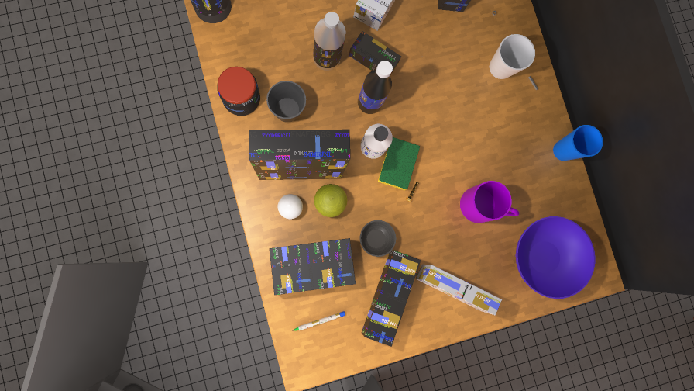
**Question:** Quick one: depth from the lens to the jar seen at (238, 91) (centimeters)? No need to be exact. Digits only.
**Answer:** 115

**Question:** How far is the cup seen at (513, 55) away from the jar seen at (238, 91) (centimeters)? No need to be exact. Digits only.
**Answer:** 67

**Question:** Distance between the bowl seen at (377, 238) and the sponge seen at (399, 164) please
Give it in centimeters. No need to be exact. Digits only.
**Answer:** 18

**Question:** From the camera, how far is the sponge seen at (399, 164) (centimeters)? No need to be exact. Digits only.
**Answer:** 124

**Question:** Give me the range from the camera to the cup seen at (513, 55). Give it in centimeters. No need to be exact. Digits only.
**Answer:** 130

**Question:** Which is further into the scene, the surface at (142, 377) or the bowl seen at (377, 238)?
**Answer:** surface at (142, 377)

